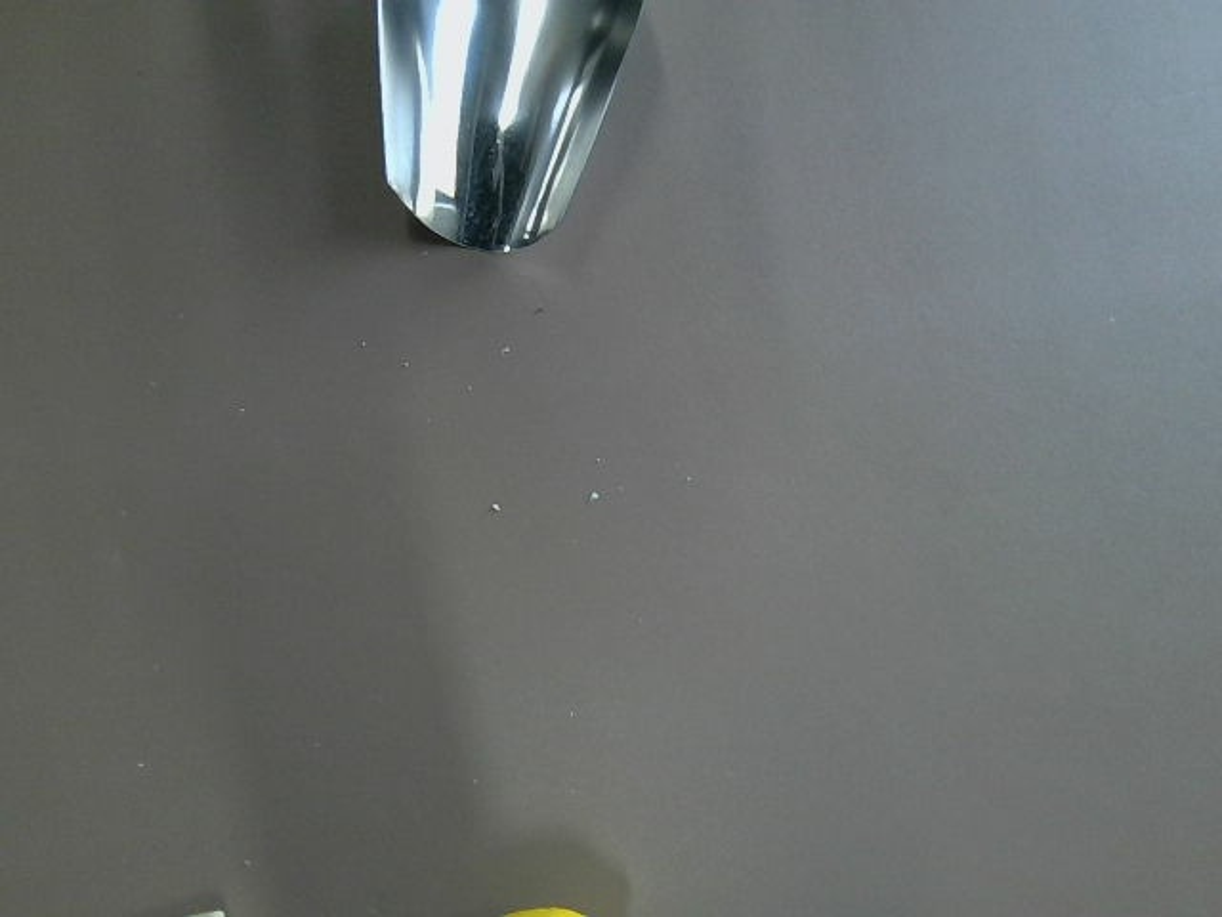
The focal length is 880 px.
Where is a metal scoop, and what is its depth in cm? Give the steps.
Location: (499, 86)
Endpoints: (384, 126), (598, 126)
Size in the image = 598 − 384 = 214 px
Actual size ≈ 7.9 cm
Depth = focal length × actual size ÷ size in the image = 880 × 7.9 ÷ 214 = 32.5 cm
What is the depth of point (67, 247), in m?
0.348
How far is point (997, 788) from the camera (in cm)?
36.1
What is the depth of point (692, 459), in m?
0.357
